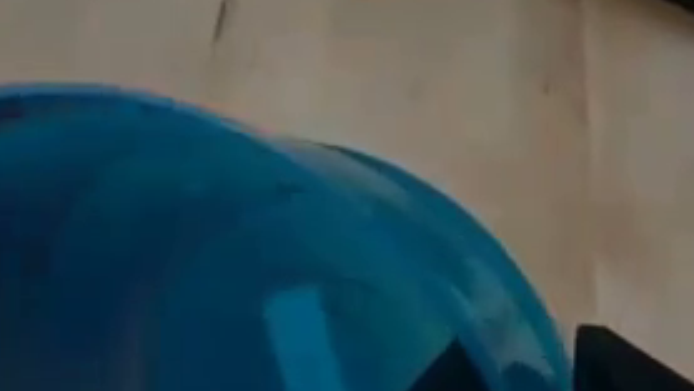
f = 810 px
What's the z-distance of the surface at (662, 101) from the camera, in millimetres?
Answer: Approximately 411 mm.
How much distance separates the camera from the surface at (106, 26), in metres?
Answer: Roughly 0.310 m from the viewpoint.
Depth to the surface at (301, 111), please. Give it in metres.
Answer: About 0.325 m from the camera.
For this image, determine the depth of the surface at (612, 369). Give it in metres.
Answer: The camera is 0.084 m from the surface at (612, 369).
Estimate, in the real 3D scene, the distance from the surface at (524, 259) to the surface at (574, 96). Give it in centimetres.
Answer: Close to 9.9 cm.
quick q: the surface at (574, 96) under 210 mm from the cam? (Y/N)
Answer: N
